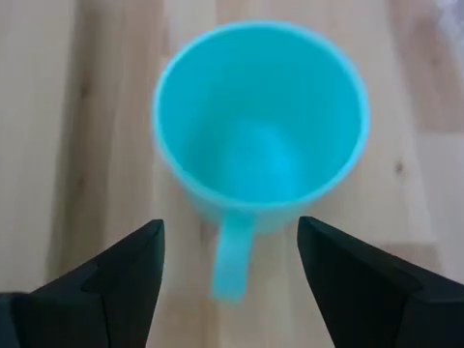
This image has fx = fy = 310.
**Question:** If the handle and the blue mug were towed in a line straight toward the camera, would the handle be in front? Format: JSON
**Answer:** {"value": "yes"}

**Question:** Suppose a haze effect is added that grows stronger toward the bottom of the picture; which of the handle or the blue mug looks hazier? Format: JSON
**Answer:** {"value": "the handle"}

